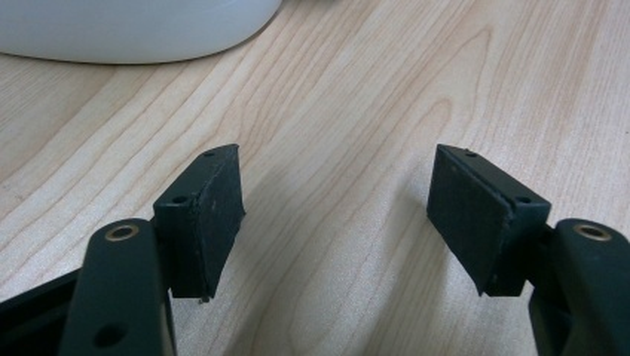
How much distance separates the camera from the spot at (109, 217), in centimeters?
10.6 cm from the camera.

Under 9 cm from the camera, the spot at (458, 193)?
yes

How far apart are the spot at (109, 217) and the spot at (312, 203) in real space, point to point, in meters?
~0.067 m

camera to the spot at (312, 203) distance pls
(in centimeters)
Around 10.8 cm.

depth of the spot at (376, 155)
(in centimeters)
Maybe 11.7 cm.

